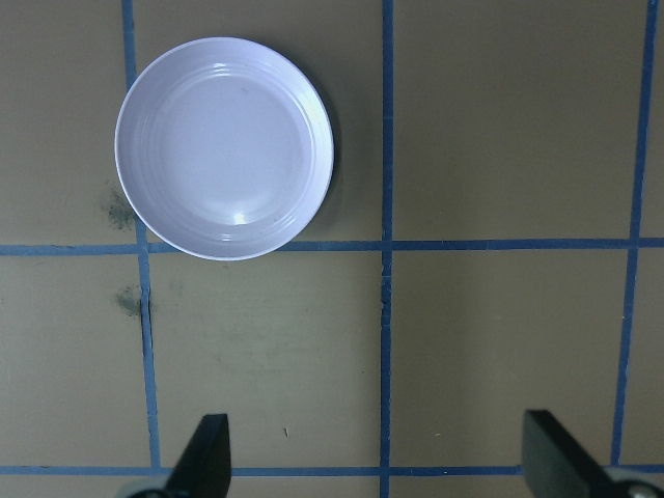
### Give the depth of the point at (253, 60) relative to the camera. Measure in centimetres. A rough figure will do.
43 centimetres

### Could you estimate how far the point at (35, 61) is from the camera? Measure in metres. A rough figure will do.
0.45 metres

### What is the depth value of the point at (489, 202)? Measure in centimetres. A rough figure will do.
46 centimetres

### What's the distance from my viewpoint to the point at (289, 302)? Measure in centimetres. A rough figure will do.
48 centimetres

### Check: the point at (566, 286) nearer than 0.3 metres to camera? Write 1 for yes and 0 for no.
0

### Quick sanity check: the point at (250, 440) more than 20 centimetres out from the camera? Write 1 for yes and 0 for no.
1

